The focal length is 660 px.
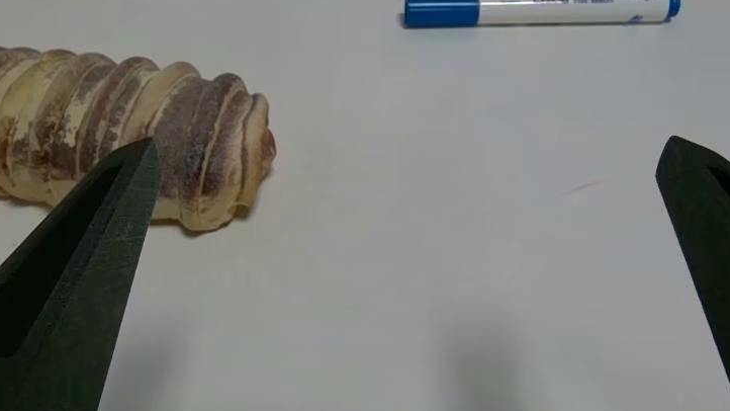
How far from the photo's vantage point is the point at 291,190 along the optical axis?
0.868 feet

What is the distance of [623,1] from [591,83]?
0.066 meters

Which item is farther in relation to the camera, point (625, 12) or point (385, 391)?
point (625, 12)

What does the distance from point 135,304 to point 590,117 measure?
0.691ft

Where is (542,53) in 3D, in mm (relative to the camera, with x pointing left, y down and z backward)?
(-92, -79, -341)

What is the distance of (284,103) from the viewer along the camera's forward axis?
1.011 feet

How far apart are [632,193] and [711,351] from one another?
0.242ft

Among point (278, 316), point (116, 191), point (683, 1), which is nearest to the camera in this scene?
point (116, 191)

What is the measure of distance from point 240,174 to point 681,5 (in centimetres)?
28.8

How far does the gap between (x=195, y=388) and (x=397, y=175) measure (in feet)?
0.387

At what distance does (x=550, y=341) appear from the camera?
21.3cm

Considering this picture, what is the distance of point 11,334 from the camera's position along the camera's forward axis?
0.280 feet

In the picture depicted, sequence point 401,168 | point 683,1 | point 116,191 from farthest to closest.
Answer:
point 683,1
point 401,168
point 116,191

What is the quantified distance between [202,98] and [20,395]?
0.181 meters

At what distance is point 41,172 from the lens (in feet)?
0.781

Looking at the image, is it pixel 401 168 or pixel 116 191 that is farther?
pixel 401 168

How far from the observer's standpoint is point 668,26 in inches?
14.26

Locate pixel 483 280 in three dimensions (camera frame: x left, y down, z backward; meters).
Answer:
(-0.041, 0.026, -0.231)

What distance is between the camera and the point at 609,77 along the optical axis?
325mm

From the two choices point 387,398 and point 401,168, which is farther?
point 401,168

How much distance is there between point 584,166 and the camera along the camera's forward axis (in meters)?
0.277

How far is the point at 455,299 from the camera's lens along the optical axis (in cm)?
22.5

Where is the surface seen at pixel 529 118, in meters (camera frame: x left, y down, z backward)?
(-0.074, -0.039, -0.300)
